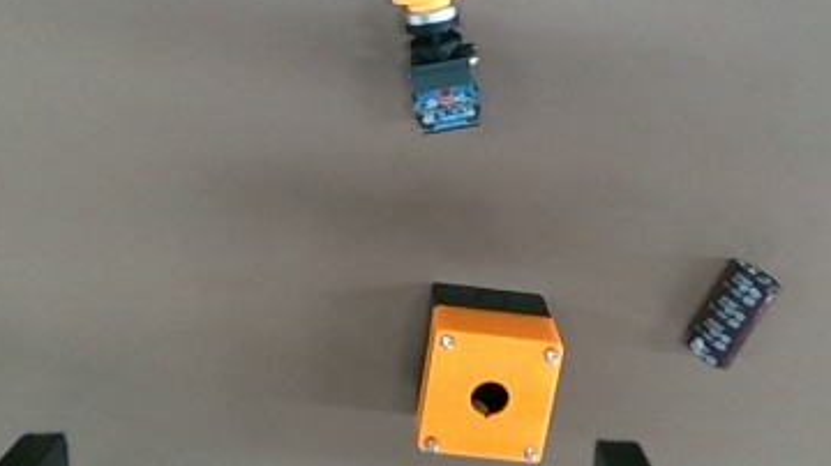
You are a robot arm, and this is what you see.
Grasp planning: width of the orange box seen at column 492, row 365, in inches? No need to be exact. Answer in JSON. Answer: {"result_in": 3}
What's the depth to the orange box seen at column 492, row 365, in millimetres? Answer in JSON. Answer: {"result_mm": 498}
